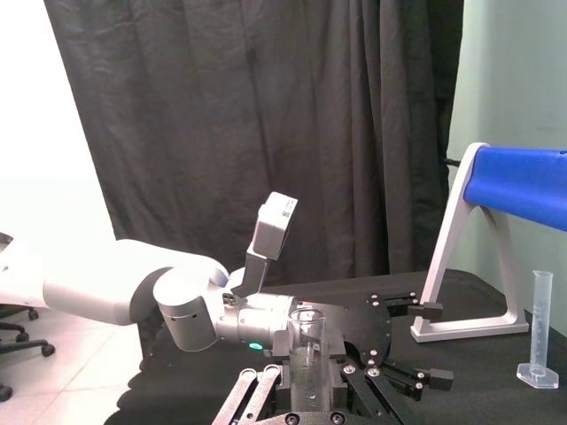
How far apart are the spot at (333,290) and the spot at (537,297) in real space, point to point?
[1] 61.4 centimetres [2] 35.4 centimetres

[2] 35.4 centimetres

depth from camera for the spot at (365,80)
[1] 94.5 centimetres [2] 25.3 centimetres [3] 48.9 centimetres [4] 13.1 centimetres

[1] 94.5 centimetres

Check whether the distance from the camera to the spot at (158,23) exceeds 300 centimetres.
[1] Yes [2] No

[2] No

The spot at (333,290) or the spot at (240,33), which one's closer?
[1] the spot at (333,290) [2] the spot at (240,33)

[1] the spot at (333,290)

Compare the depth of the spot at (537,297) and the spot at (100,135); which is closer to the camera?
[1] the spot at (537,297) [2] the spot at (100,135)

[1] the spot at (537,297)

